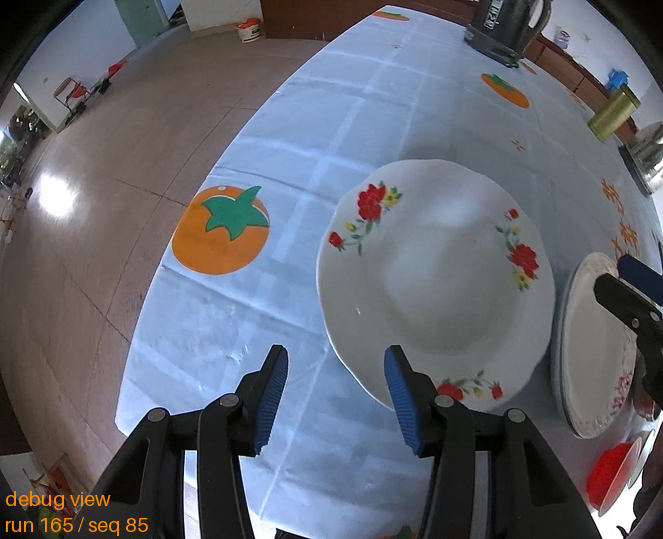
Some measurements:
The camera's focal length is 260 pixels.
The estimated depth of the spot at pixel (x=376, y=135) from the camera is 0.21 meters.
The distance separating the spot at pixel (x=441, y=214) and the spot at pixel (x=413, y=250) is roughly 0.04 meters.
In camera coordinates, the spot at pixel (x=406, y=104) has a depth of 0.22 meters.
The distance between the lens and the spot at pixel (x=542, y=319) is 0.14 meters.
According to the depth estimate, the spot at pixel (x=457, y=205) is 0.17 meters from the camera.
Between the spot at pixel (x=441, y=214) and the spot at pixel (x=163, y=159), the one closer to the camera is the spot at pixel (x=441, y=214).
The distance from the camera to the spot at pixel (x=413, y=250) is 0.18 meters.
